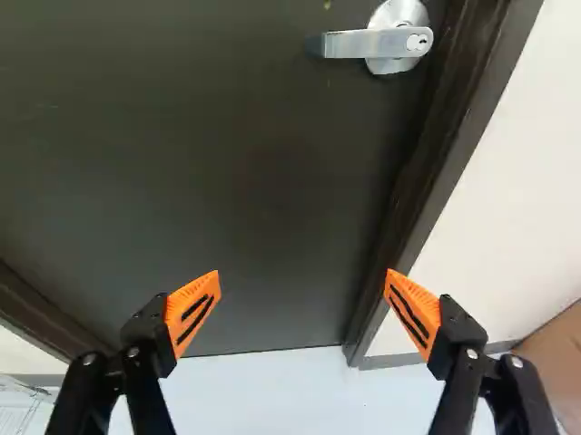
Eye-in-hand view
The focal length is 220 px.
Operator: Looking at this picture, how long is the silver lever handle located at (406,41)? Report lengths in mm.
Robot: 146 mm.
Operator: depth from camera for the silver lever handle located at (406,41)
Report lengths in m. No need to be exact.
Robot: 0.23 m.
